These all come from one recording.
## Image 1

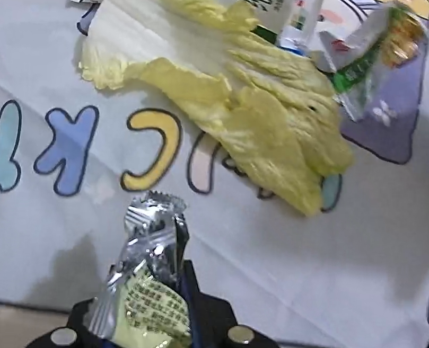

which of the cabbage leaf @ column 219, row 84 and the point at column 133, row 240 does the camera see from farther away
the cabbage leaf @ column 219, row 84

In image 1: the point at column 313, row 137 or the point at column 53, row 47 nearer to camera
the point at column 313, row 137

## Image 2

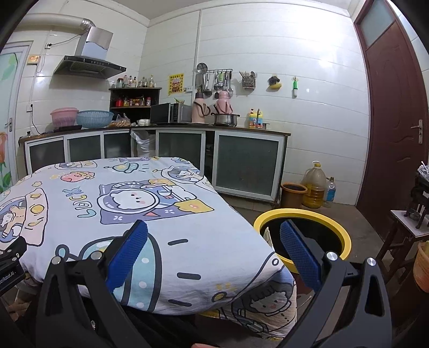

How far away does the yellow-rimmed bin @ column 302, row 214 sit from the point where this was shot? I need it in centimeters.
45.8 cm

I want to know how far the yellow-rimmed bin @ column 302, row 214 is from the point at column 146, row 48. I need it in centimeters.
331.9 cm

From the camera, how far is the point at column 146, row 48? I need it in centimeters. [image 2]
216.4 cm

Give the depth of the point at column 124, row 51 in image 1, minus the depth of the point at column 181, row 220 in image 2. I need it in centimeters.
-9.9 cm

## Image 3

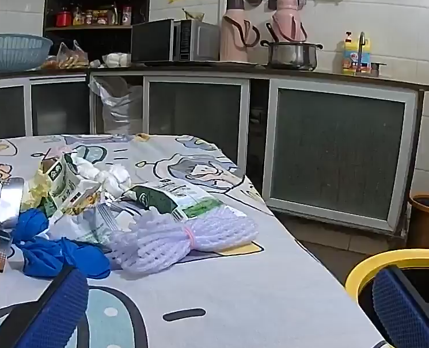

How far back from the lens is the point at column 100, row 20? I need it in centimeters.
242.3 cm

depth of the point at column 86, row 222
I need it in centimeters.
34.4 cm

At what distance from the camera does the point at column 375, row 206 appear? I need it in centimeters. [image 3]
135.8 cm

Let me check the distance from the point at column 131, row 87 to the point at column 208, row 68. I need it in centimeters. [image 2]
122.6 cm

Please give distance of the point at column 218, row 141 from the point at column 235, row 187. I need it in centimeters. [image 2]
45.9 cm

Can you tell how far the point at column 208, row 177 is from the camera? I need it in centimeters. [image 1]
18.6 cm

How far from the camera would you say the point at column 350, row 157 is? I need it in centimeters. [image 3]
137.1 cm

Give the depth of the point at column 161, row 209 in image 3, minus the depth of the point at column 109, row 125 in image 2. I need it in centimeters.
-132.3 cm

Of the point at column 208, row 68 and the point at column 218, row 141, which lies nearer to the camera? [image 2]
the point at column 218, row 141

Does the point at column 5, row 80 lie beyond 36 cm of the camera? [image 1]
no

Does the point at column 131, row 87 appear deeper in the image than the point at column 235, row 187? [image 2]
yes

